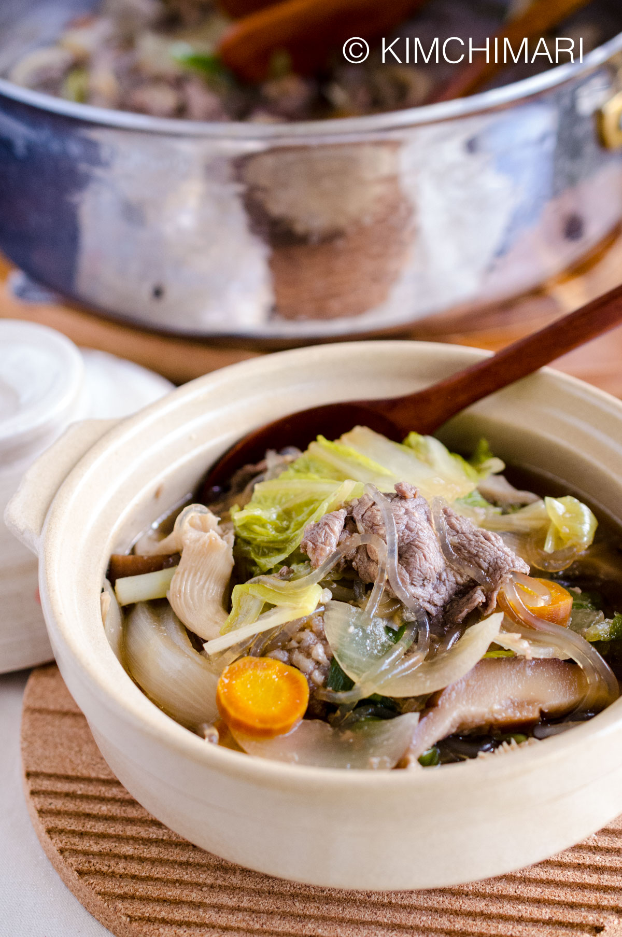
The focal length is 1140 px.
Q: With the gripper opened to 0.55in, will the carrot slice at (262,696) fit between the fingers?
A: no
Q: Say the depth of the carrot slice at (262,696). Report lengths in inches.
A: 11.7in
Q: How much does the sliced beef at (423,554) measure along its longest side? Report lengths in inches.
A: 2.4in
